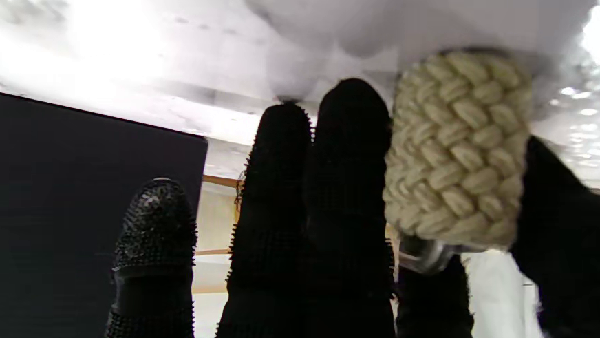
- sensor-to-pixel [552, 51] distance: 6 cm
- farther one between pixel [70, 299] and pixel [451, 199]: Pixel [70, 299]
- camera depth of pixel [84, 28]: 8 cm
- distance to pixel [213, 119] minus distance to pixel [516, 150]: 9 cm
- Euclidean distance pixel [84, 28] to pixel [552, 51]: 9 cm
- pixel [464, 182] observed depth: 6 cm
